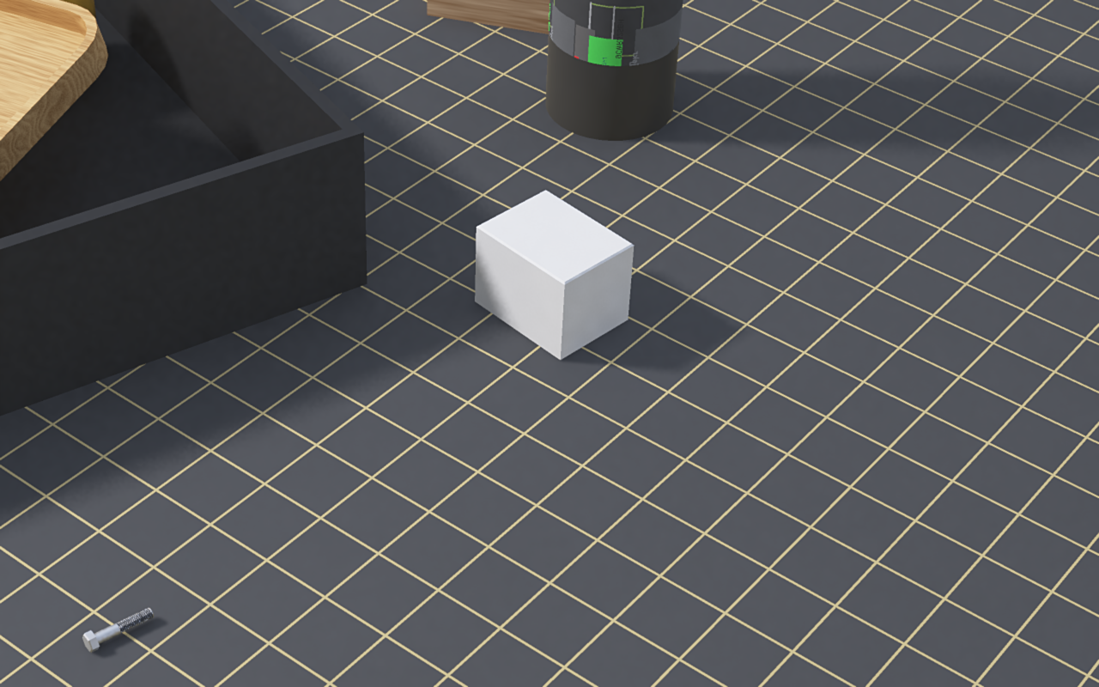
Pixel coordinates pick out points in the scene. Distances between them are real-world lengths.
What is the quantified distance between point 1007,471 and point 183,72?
1.351ft

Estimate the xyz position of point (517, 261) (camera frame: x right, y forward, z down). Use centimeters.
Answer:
(-1.3, 80.9, -3.2)

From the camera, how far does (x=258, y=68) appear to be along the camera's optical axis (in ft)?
2.81

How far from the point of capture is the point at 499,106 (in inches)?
37.73

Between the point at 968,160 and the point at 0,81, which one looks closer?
the point at 0,81

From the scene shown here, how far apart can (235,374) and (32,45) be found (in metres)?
0.18

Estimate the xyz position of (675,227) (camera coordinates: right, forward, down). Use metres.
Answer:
(0.055, 0.890, -0.050)

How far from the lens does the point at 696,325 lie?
838 mm

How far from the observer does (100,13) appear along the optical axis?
1004mm

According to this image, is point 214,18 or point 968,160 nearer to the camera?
point 214,18

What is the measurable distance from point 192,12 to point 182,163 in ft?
0.22

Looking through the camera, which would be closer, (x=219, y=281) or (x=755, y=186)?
(x=219, y=281)

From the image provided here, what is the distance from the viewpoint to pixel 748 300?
852 mm

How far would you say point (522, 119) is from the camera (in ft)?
3.12

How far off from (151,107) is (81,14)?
0.09 meters

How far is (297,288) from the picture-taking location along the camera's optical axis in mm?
830

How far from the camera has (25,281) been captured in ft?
2.46

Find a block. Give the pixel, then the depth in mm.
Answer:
(553, 274), 796 mm
